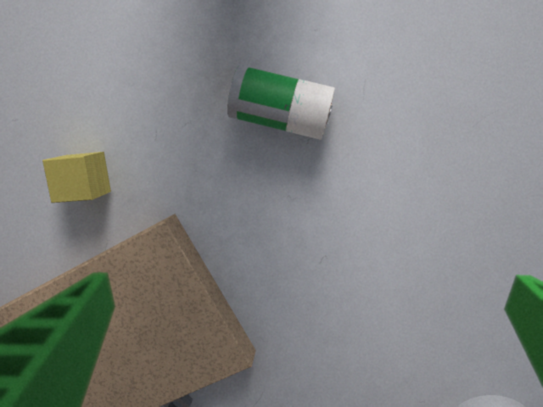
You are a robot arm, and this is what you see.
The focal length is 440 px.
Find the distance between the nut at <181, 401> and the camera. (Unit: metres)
Approximately 0.344 m
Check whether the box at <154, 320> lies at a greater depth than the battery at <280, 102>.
Yes
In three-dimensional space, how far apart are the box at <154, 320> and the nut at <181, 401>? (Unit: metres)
Approximately 0.076 m
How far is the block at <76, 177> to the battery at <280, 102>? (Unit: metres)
Approximately 0.143 m
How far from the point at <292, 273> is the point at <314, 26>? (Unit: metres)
Approximately 0.169 m
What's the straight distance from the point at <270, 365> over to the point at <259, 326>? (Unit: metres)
Approximately 0.033 m
